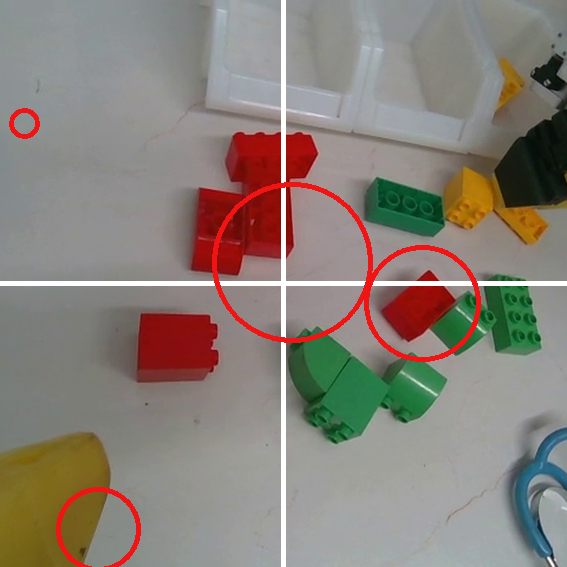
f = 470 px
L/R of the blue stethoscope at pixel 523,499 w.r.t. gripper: right
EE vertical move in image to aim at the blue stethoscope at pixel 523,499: down
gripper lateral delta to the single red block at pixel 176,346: left by 9 centimetres
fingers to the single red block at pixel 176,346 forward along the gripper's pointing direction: 14 centimetres
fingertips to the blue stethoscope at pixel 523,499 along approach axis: 16 centimetres
